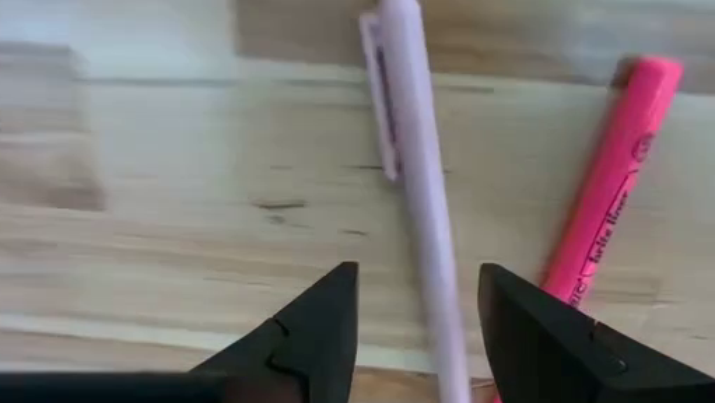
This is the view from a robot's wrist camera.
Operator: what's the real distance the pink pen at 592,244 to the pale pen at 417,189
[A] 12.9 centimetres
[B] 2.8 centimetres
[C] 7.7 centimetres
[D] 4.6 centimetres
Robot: D
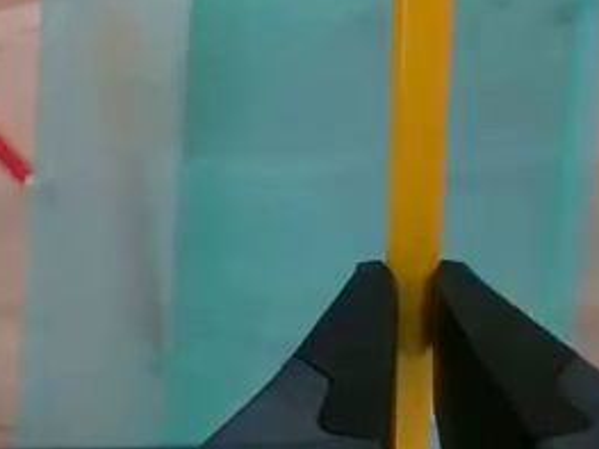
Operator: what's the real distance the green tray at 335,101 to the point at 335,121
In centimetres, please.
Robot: 0.8 centimetres
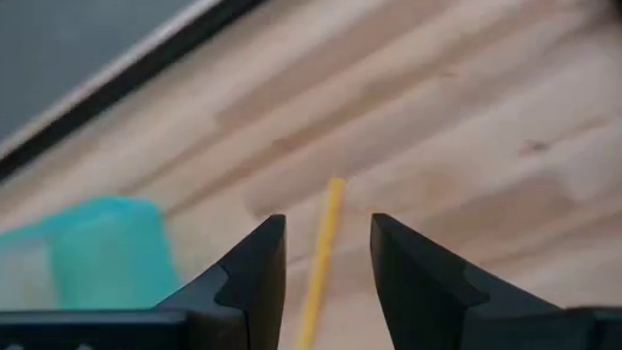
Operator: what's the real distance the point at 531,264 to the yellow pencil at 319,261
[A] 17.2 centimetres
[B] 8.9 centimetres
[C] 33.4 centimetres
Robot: A
